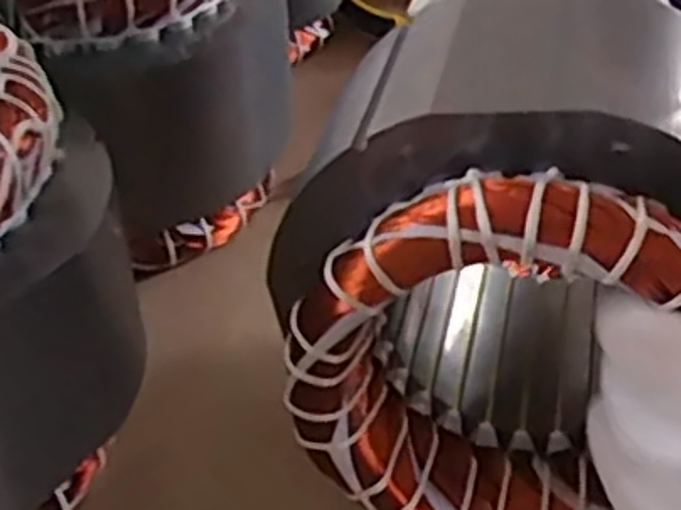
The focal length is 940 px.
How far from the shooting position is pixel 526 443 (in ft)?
0.96

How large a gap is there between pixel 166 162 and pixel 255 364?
3.45 inches

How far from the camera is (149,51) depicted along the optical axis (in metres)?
0.37

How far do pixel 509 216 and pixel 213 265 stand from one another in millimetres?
237

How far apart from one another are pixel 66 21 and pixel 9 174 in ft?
0.35

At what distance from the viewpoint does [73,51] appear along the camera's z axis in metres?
0.36

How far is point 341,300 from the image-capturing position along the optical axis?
232 millimetres

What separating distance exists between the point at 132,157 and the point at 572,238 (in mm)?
216

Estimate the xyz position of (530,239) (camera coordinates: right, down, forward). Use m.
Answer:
(0.042, -0.003, 0.204)

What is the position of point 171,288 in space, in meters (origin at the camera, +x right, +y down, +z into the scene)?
(-0.070, 0.014, 0.411)

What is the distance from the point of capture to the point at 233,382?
1.185 feet

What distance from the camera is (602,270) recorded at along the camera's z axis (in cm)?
20.5

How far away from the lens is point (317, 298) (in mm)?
239

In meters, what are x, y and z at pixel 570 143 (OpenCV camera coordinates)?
(0.057, -0.028, 0.228)

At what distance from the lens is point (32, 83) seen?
278mm

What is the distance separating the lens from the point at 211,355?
1.219ft

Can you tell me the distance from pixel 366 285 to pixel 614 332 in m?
0.06
